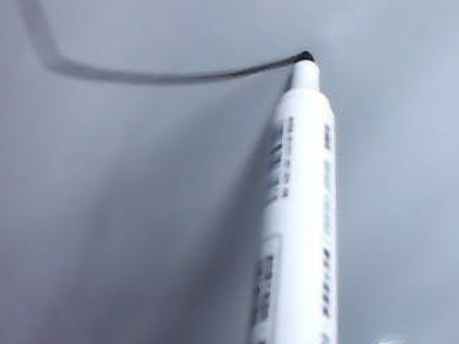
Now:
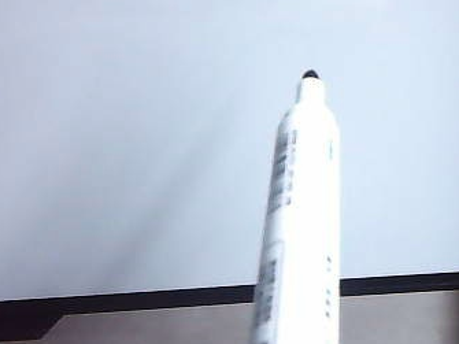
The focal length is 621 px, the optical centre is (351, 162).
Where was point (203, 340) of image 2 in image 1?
hidden
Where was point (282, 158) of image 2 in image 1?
moved
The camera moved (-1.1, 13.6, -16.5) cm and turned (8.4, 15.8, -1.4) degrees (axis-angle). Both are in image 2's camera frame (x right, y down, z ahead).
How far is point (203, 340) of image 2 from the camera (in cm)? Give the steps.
Match in image 1: hidden, so can't triangulate
Depth ≈ 133.6 cm
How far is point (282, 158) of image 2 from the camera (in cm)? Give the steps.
Match in image 1: it moved, so can't triangulate
Depth ≈ 13.1 cm
